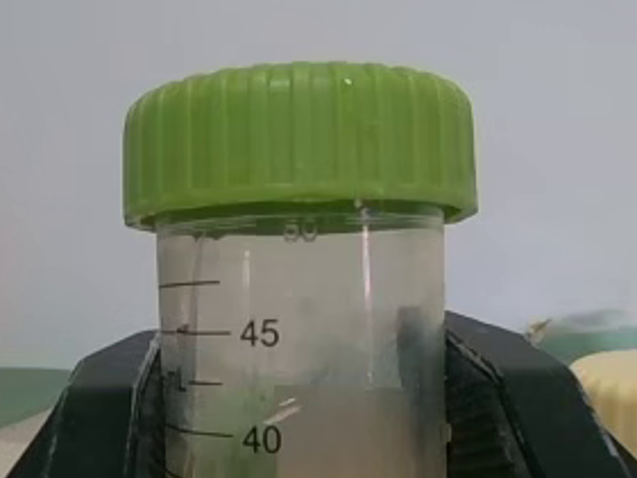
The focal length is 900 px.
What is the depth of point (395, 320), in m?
0.081
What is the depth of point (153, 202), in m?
0.082
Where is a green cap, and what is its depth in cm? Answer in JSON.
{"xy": [277, 132], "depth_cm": 7.5}
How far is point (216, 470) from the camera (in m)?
0.084
